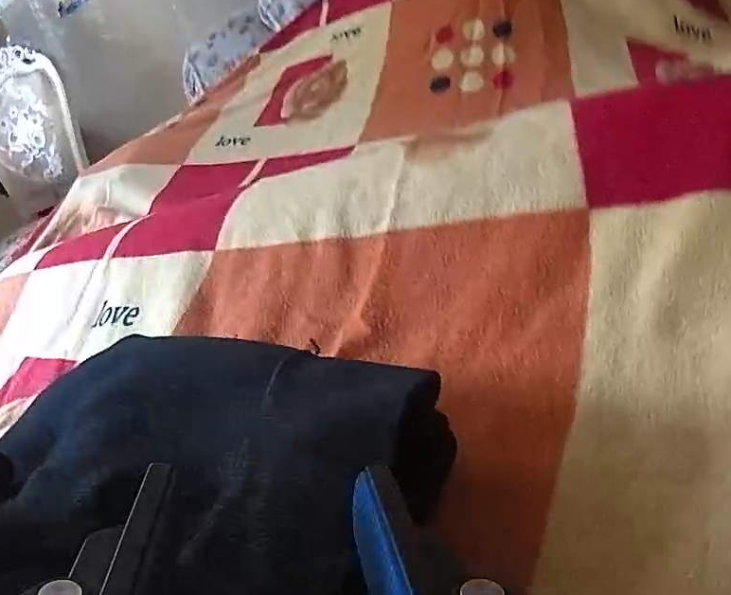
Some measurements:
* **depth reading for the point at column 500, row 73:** 0.667 metres
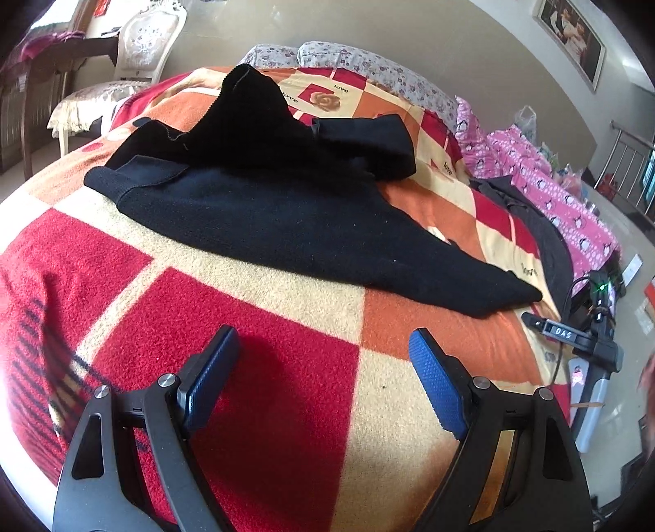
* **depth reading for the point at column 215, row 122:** 0.165 metres
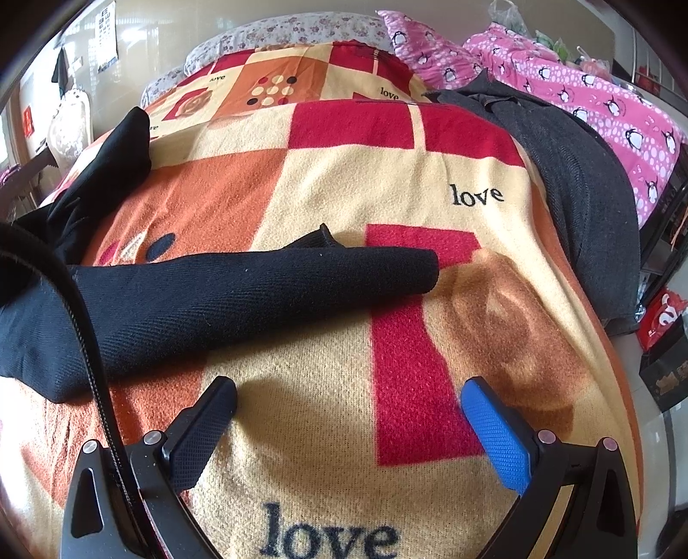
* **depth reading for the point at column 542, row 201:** 0.224 metres
